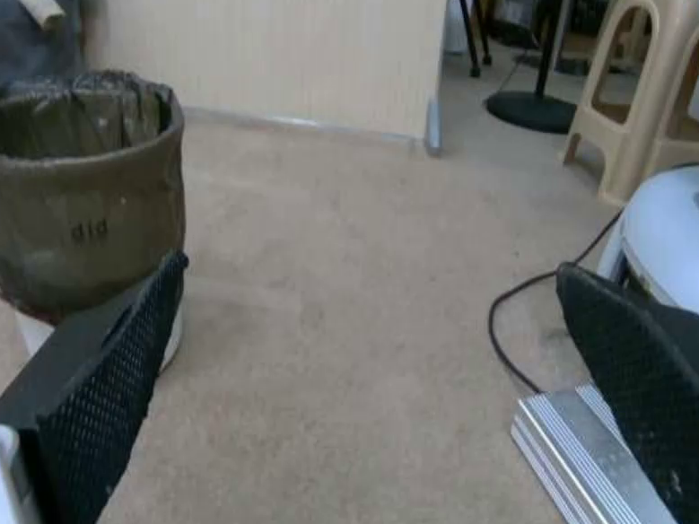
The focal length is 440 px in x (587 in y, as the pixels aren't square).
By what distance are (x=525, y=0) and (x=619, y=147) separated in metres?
2.85

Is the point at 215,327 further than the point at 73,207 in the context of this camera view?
Yes

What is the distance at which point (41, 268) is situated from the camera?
46.6 centimetres

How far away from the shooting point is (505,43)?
11.569ft

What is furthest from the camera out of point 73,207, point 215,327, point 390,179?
point 390,179

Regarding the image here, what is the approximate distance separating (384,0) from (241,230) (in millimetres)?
775

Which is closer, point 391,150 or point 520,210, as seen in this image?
point 520,210

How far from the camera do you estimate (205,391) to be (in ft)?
1.85

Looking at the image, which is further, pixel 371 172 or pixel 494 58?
pixel 494 58

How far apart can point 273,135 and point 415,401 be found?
967 millimetres

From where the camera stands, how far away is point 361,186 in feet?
3.73

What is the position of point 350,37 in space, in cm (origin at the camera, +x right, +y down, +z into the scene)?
(0.4, -52.9, 139.1)

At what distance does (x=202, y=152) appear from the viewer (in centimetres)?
122.1

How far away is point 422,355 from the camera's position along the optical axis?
659 mm

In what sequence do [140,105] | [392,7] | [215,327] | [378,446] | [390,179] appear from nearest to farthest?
[378,446]
[140,105]
[215,327]
[390,179]
[392,7]

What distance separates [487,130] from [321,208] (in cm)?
89.6

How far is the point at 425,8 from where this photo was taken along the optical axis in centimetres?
134.9

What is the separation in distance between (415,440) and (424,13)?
43.61 inches

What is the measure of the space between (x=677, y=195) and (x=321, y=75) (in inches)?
42.32

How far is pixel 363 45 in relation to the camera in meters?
1.40

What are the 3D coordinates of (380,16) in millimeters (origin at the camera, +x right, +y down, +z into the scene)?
(95, -566, 1365)

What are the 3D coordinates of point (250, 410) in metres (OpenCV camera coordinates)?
(-0.124, 0.141, 0.548)

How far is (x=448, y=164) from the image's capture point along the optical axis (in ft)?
4.38
